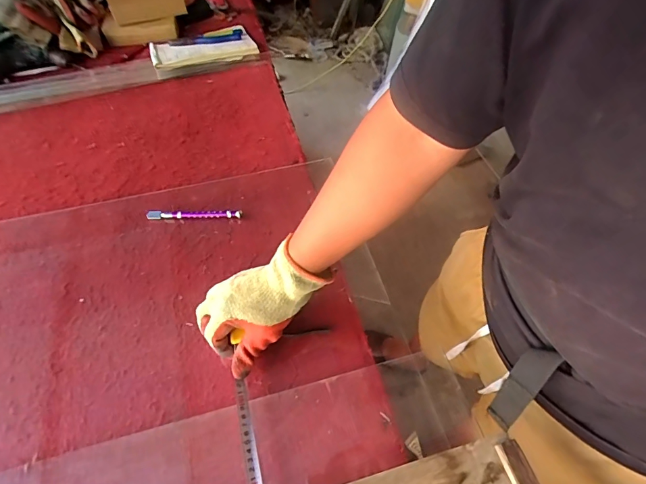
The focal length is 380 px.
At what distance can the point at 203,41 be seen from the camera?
1.174m

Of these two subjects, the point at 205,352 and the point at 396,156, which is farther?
the point at 205,352

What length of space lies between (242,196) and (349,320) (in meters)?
0.324

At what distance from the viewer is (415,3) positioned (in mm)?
2266

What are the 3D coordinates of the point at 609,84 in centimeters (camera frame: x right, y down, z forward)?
(15.4, -8.5, 20.7)

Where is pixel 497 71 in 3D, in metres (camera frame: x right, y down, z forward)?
(0.125, -0.123, 0.276)

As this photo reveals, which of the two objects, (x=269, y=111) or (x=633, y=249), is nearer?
(x=633, y=249)

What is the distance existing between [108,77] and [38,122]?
234mm

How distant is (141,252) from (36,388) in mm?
242

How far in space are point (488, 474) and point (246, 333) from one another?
0.333 metres

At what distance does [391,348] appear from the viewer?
1331 millimetres

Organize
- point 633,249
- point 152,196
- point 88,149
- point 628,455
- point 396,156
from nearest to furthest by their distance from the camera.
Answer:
point 633,249, point 396,156, point 628,455, point 152,196, point 88,149

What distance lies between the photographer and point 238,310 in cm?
49.7

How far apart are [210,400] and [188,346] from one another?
87mm

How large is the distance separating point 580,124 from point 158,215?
663 millimetres

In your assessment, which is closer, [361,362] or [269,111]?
[361,362]

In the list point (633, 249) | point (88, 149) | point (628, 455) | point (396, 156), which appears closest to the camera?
point (633, 249)

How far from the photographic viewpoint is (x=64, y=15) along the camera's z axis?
1.094 meters

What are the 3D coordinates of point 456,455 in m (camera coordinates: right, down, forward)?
(0.159, 0.255, 0.458)

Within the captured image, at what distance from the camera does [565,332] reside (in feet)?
1.084

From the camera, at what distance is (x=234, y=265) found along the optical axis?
64.7 cm

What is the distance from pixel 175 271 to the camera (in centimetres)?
64.5

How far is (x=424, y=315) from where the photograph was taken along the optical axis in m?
0.870
